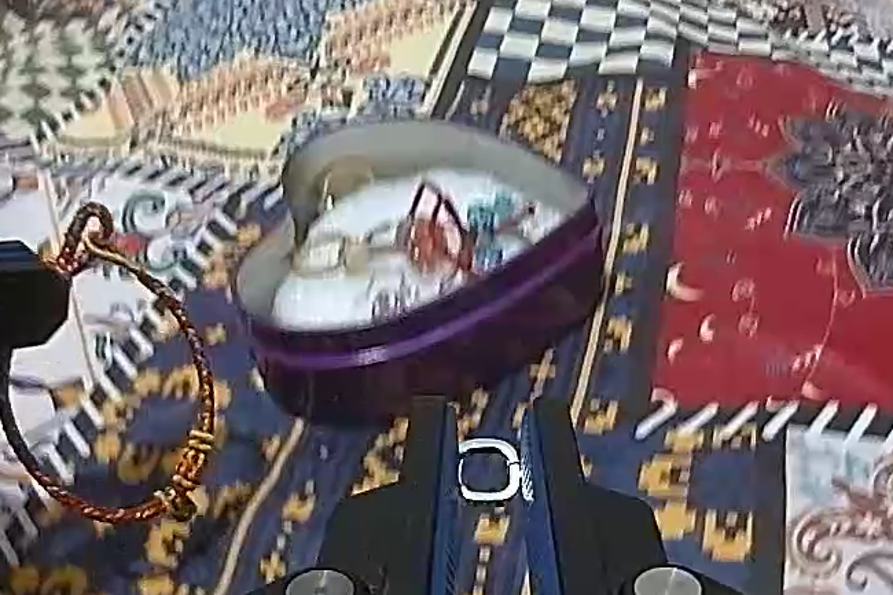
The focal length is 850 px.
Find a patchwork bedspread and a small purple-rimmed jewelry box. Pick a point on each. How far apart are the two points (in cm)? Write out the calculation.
Patchwork bedspread: pixel (870, 397), depth ≈ 19.4 cm
Small purple-rimmed jewelry box: pixel (503, 316), depth ≈ 21.4 cm
Offset across the image ≈ 9.4 cm
Depth offset = 21.4 - 19.4 = 2.0 cm
Distance = √(offset across the image² + depth offset²) = √(9.4² + 2.0²) = 9.6 cm
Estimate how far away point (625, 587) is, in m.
0.08
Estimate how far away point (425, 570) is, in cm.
8.3
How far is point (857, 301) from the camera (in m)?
0.22
